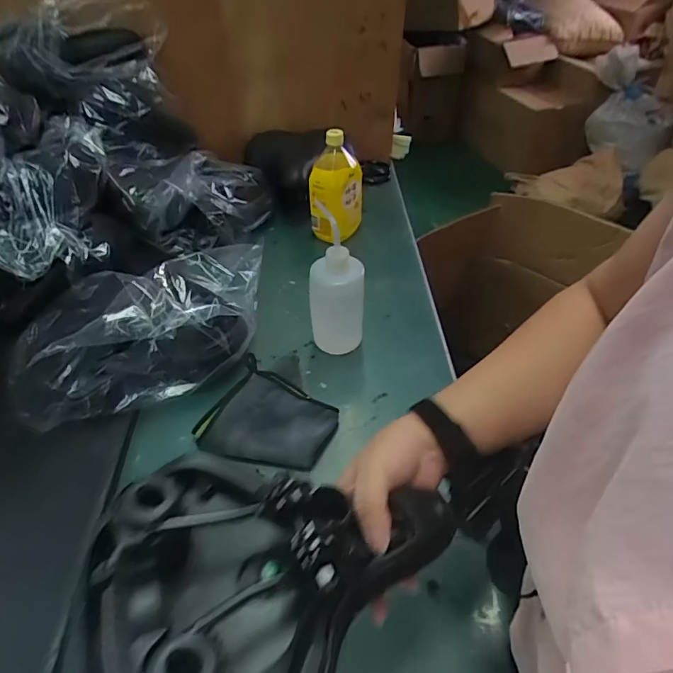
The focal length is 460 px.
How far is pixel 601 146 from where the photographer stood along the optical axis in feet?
6.701

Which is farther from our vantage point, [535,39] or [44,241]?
[535,39]

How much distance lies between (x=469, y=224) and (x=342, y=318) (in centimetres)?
51.3

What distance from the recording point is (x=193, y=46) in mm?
1076

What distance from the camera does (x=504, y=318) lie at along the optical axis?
1.256 metres

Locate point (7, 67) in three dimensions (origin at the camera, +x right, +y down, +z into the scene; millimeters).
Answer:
(-529, -432, 747)

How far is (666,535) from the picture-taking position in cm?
17.6

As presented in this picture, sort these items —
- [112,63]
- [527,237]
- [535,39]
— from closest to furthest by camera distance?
[112,63] < [527,237] < [535,39]

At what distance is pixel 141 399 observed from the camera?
2.038 feet

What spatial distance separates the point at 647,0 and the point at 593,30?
222 mm

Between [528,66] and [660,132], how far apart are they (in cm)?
84.0

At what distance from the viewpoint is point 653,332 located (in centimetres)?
20.5

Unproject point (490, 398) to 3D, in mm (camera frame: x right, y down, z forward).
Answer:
(125, 50, 375)

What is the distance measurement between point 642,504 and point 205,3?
3.651ft

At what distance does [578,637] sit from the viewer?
0.204 m

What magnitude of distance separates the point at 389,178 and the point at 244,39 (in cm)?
43.2

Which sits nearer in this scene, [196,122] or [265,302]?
[265,302]

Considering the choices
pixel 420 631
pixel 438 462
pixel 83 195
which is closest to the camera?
pixel 438 462

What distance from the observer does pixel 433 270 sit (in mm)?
1132

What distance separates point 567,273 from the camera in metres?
1.141

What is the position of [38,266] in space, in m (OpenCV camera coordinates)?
(-0.433, -0.101, 0.675)

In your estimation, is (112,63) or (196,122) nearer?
(112,63)

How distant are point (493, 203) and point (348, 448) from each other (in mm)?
690
